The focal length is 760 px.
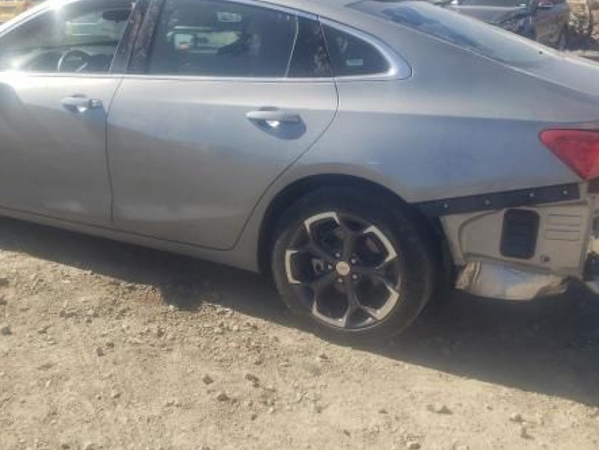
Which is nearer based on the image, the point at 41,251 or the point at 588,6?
the point at 41,251

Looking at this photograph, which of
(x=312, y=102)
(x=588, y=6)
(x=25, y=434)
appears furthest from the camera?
(x=588, y=6)

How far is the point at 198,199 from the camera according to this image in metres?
3.66

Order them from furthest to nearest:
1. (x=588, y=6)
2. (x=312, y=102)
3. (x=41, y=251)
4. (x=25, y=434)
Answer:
(x=588, y=6) > (x=41, y=251) > (x=312, y=102) > (x=25, y=434)

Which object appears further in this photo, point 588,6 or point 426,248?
point 588,6

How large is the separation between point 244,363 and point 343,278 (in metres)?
0.58

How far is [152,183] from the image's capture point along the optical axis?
3.73 metres

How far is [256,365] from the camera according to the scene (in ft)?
11.1

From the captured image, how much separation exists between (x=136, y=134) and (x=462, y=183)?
159cm

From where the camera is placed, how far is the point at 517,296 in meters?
3.23

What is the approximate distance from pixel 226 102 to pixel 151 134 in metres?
0.43

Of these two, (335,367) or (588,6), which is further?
(588,6)

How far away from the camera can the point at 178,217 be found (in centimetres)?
375

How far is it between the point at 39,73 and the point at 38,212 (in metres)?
0.76

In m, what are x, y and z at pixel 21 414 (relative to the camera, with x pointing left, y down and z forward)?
(1.08, 0.74, 2.93)

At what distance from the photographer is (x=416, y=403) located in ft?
10.3

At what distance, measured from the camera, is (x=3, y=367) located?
3.25m

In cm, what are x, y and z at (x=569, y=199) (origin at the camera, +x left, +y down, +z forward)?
(-105, -10, 304)

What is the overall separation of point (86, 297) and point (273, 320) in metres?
0.99

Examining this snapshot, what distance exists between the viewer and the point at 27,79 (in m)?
4.05

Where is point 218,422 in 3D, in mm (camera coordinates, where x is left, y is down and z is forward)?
(313, 761, 2959)

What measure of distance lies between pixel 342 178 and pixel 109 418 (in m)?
1.40

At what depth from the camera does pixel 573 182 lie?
119 inches
